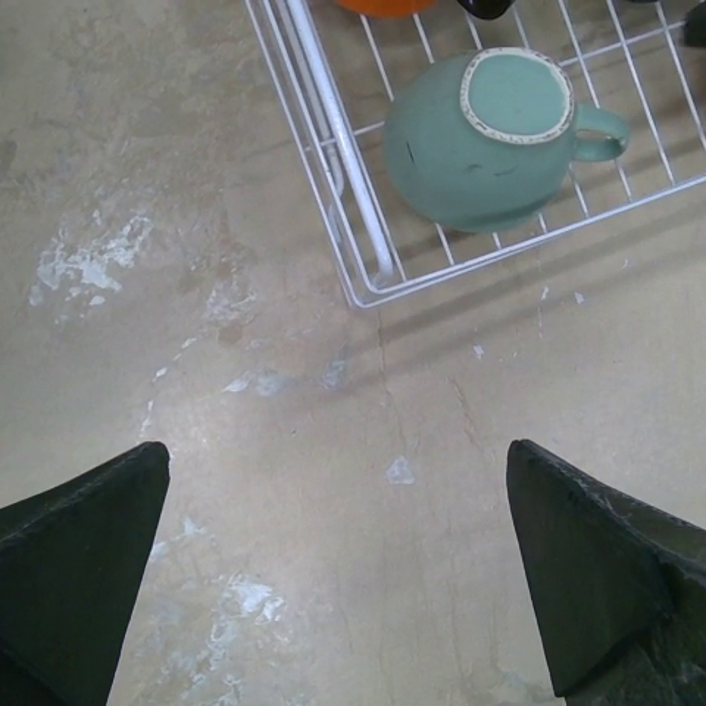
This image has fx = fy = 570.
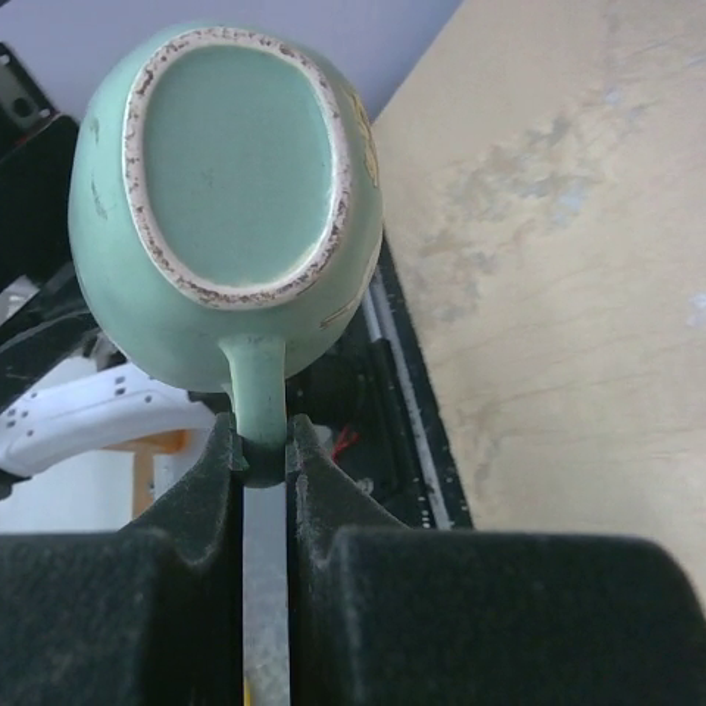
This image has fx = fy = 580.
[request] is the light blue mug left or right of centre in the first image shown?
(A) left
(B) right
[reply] (B) right
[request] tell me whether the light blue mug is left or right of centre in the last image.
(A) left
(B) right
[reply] (A) left
